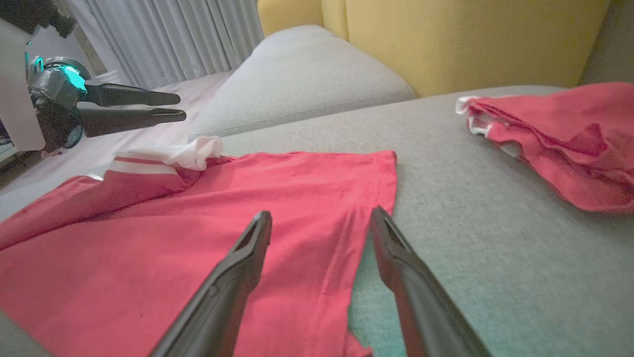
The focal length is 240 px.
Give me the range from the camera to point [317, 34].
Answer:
Maybe 1446 millimetres.
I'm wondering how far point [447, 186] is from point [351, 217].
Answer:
82 millimetres
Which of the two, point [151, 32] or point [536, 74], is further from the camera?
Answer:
It would be point [151, 32].
